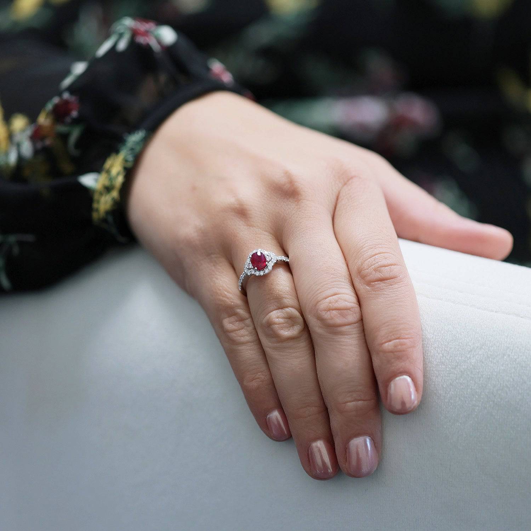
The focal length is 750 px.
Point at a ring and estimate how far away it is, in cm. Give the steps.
Pixel: (258, 265)
Edges: (238, 282), (274, 253)
Size in the image = sqrt((274 - 238)^2 + (282 - 253)^2) = 46 px
Physical size ≈ 1.5 cm
Distance = focal length * physical size / size in the image = 750 * 1.5 / 46 = 24.5 cm
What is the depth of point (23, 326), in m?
0.275
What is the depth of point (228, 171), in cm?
26.8
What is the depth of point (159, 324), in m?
0.254
